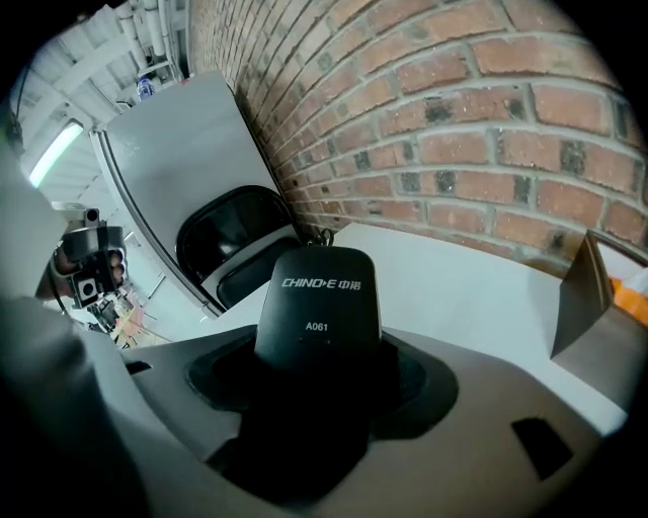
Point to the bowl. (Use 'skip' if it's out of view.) skip
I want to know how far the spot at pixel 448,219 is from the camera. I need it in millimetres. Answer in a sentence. The range from the camera to the spot at pixel 448,219 is 225 mm.
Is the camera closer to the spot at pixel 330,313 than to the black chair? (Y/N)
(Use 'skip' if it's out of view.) Y
